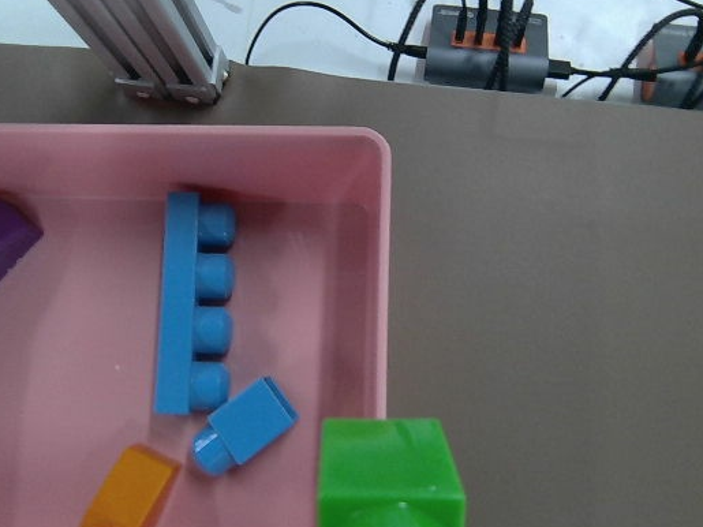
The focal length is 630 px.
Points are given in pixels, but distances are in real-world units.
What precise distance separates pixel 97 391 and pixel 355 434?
0.28 meters

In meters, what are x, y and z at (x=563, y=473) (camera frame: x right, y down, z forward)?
(0.121, 0.120, 0.369)

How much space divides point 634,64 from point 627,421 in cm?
30.3

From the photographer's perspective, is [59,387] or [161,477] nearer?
[161,477]

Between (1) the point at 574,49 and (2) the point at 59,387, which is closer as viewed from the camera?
(2) the point at 59,387

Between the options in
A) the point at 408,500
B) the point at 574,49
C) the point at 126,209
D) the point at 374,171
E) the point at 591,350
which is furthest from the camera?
the point at 574,49

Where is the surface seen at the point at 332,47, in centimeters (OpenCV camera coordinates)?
(-1.6, -18.3, 53.0)

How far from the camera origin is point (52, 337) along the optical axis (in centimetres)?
39.3

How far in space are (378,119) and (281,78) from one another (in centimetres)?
7.0

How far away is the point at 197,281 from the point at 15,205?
14.4 centimetres

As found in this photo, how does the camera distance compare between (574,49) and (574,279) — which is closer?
(574,279)

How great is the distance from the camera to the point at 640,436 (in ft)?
1.22

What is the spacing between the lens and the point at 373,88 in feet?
1.35

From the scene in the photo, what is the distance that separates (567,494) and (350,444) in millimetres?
260

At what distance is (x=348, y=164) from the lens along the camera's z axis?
0.34m

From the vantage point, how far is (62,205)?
16.00 inches

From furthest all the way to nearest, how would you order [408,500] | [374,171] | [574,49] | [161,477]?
1. [574,49]
2. [161,477]
3. [374,171]
4. [408,500]

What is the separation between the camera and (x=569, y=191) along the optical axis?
1.298 feet

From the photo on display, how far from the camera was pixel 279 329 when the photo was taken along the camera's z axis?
38.9cm

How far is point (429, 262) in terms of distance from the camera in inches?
15.42

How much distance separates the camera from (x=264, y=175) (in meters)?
0.36

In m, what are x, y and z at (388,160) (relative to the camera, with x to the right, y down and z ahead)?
(0.017, -0.049, 0.298)
